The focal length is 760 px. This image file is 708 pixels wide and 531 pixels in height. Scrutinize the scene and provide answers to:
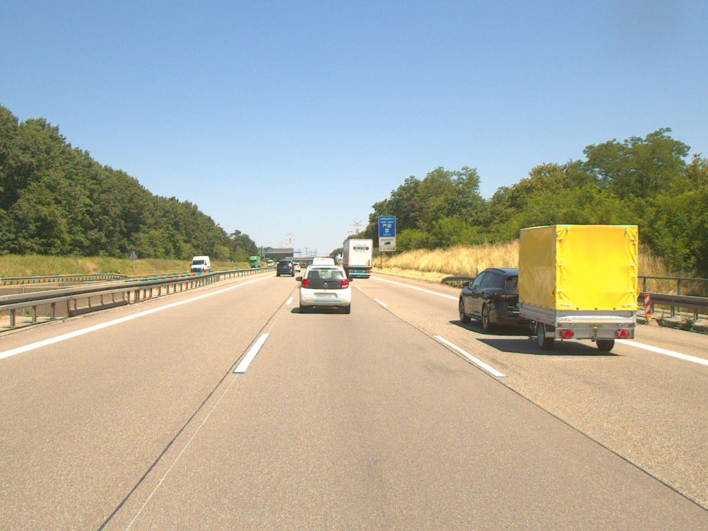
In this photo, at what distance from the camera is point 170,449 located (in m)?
6.17

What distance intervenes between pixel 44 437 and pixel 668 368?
9257 millimetres

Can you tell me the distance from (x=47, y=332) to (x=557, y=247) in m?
10.7

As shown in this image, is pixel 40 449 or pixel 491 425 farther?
pixel 491 425

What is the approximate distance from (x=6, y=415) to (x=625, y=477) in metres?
5.75

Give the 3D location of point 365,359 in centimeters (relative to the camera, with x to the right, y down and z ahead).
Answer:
(18, 146, 1247)

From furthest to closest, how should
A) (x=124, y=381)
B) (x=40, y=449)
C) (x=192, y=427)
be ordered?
(x=124, y=381)
(x=192, y=427)
(x=40, y=449)

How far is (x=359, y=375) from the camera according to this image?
10.6 m

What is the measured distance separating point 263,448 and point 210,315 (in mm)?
16479

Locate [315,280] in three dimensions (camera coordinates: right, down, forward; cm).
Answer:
(-113, 41, 2249)

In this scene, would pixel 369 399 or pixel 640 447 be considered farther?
pixel 369 399

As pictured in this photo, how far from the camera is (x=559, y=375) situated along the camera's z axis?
1107cm

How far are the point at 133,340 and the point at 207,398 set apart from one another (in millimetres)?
6804

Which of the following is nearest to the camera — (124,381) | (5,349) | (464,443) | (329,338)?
(464,443)

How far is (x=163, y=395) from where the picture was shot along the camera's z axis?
879 centimetres

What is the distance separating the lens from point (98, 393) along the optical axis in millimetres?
8837

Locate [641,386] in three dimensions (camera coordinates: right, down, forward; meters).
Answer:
(3.78, 1.52, 10.15)

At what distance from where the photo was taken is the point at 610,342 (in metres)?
12.5

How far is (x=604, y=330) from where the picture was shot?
41.3ft

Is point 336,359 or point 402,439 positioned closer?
point 402,439

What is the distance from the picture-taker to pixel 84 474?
5.48m

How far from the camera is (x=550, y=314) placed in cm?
1408

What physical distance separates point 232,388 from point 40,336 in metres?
7.99
